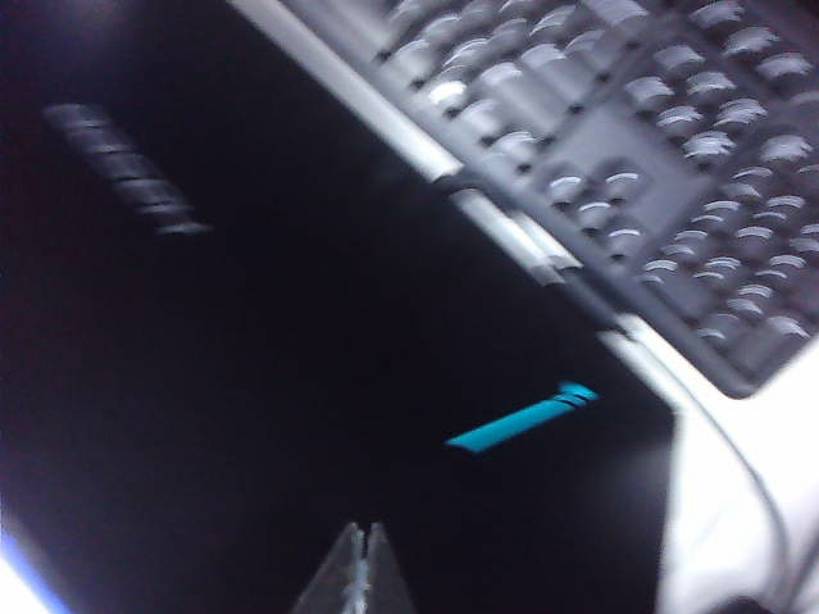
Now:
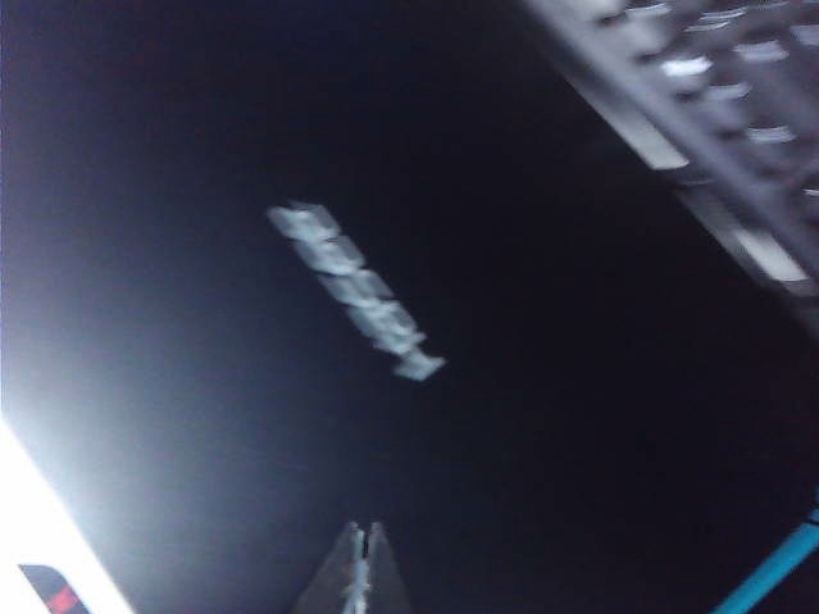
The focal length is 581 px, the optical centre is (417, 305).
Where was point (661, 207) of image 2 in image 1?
[437, 204]
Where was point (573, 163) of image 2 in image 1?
[363, 175]
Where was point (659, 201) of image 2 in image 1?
[434, 200]
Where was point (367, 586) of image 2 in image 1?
on the gripper
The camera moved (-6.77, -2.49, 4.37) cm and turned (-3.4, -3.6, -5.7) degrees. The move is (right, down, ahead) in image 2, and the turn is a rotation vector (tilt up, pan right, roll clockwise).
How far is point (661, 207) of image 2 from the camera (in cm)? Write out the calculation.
In image 1: (437, 204)
Lens distortion: small
With the camera's turn undone = (437, 204) rotated by (3.4, 3.6, 5.7) degrees = (486, 172)
Disparity in x = 486 - 661 = -175 px
Pixels from centre = 486 - 417 = 69 px
Depth = (focal length * move right - pixels from centre * move ahead) / disparity = (581 * (-6.77) - 69 * 4.37) / (-175) = (-3933.37 - 301.53) / (-175) = -4234.9 / (-175) = 24.2 cm
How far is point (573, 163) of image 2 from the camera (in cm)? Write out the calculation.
In image 1: (363, 175)
Lens distortion: small
With the camera's turn undone = (363, 175) rotated by (3.4, 3.6, 5.7) degrees = (414, 136)
Disparity in x = 414 - 573 = -159 px
Pixels from centre = 414 - 417 = -3 px
Depth = (focal length * move right - pixels from centre * move ahead) / disparity = (581 * (-6.77) - (-3) * 4.37) / (-159) = (-3933.37 - (-13.11)) / (-159) = -3920.26 / (-159) = 24.7 cm
